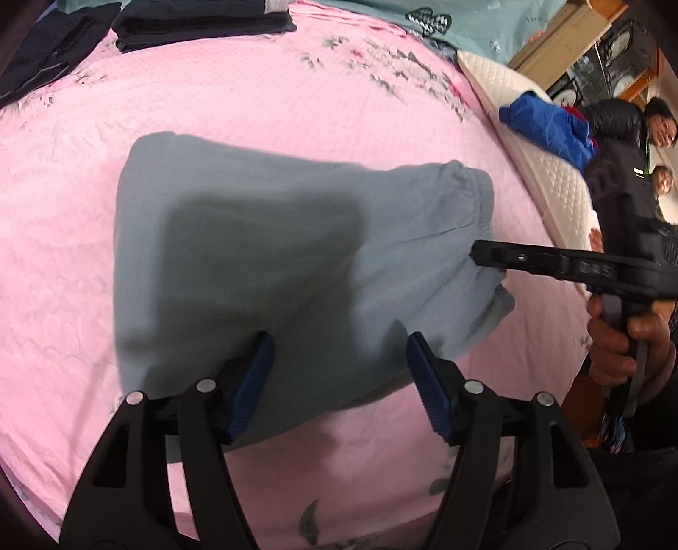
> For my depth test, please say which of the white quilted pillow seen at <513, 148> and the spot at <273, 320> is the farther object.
The white quilted pillow seen at <513, 148>
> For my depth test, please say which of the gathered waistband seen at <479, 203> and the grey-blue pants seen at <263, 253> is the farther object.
The gathered waistband
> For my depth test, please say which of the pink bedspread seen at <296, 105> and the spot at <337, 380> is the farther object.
The pink bedspread seen at <296, 105>
